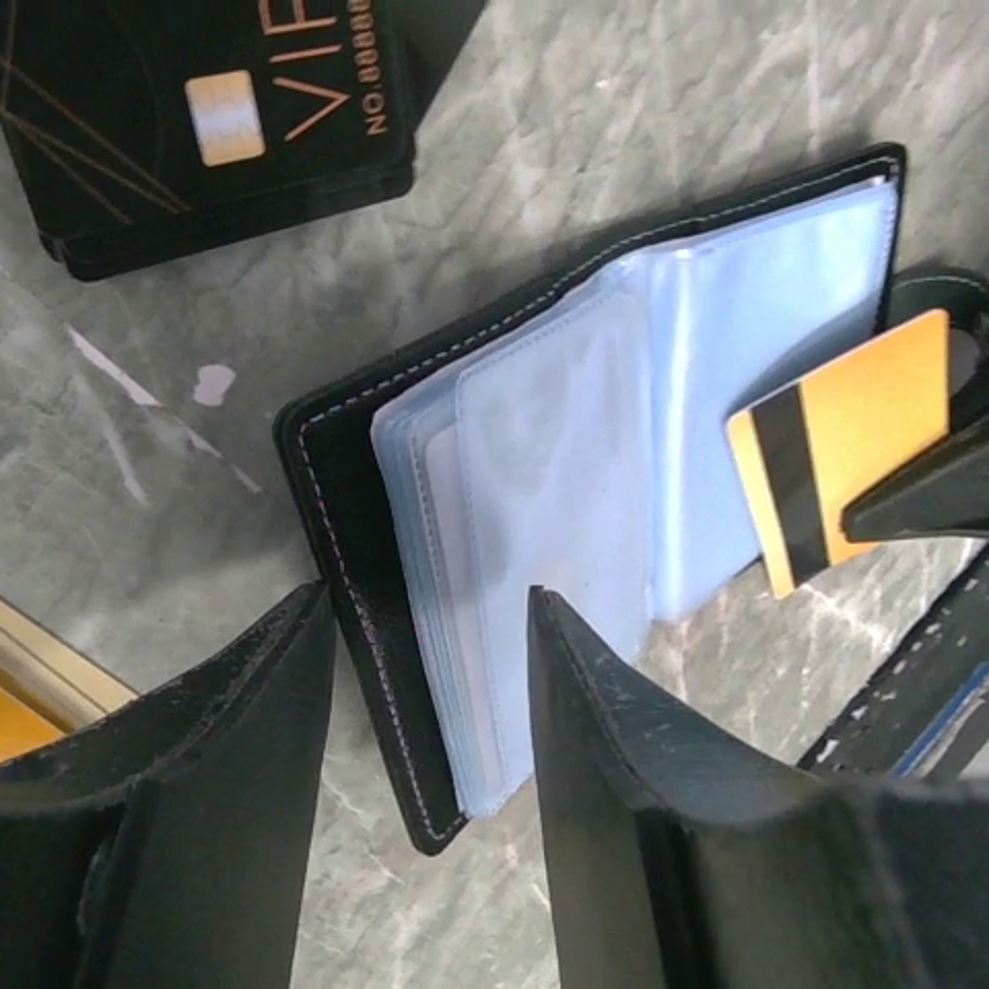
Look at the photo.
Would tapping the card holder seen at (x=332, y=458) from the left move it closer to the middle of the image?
Yes.

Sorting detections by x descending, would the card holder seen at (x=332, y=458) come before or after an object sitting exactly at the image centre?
After.

